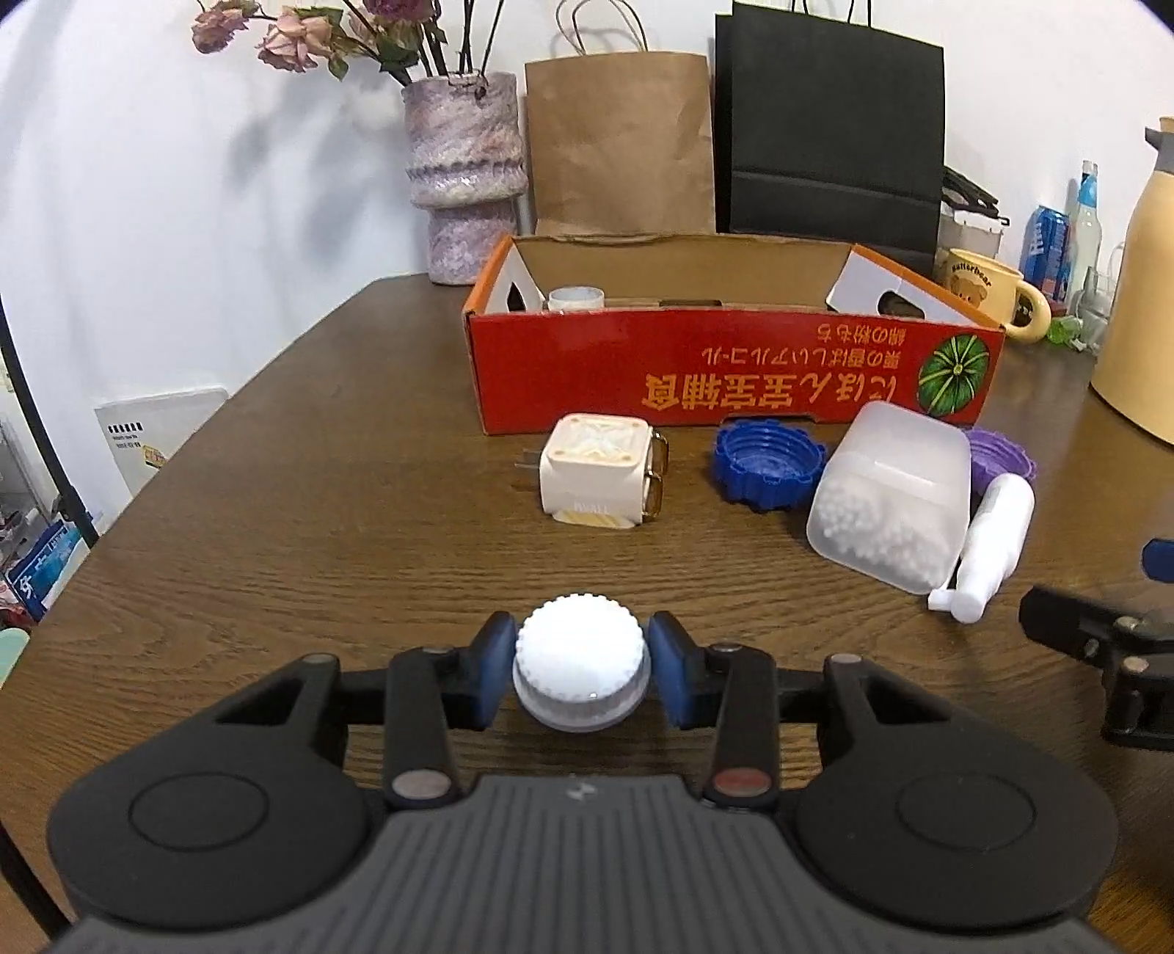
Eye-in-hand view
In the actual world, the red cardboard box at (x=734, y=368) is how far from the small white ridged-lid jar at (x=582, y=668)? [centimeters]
They're about 19.8 cm apart.
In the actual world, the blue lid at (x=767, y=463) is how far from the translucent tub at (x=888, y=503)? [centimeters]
They're about 6.8 cm apart.
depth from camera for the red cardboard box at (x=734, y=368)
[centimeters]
Estimated at 27.8 cm.
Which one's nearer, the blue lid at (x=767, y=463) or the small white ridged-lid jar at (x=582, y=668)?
It's the small white ridged-lid jar.
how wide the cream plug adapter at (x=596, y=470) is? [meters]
It's about 0.051 m across.
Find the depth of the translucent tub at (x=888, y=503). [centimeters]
The translucent tub at (x=888, y=503) sits about 18.5 cm away.
